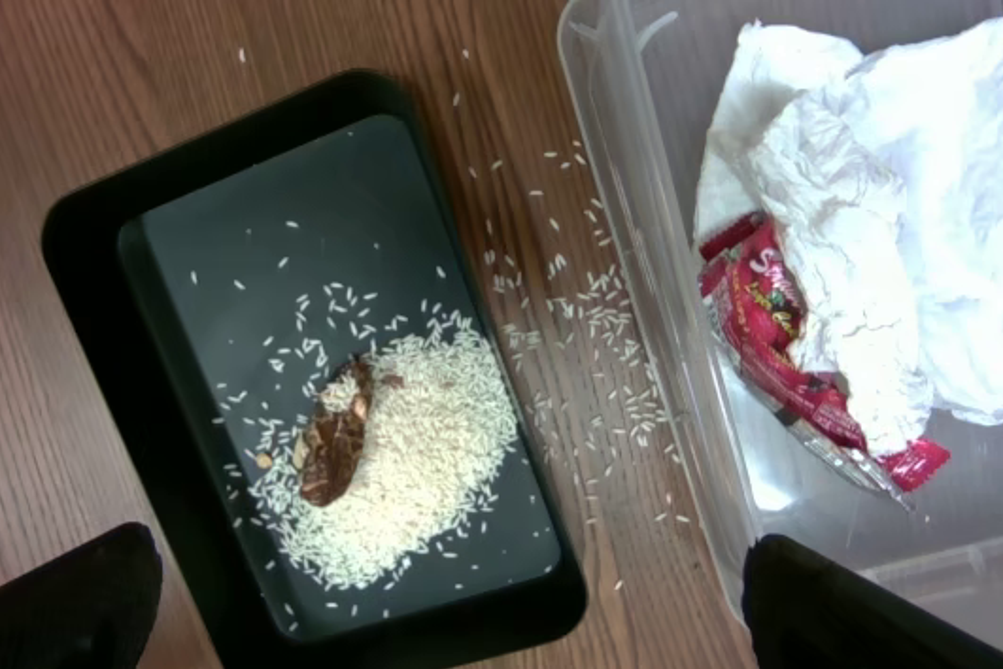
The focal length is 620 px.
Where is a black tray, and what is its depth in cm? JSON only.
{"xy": [170, 339], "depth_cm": 31.9}
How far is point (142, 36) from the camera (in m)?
0.299
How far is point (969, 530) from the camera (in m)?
0.292
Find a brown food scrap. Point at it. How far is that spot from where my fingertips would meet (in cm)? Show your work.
Where the fingertips would meet: pixel (450, 560), depth ≈ 9.5 cm
Brown food scrap: pixel (333, 437), depth ≈ 29.6 cm
Forward = object depth - fingertip depth = 29.6 - 9.5 = 20.1 cm
Right of the fingertips ≈ -5.8 cm
Down from the fingertips ≈ 1.2 cm
Straight-line distance = sqrt(forward^2 + right^2 + down^2) = sqrt(20.1^2 + (-5.8)^2 + 1.2^2) = 21.0 cm
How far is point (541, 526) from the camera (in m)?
0.316
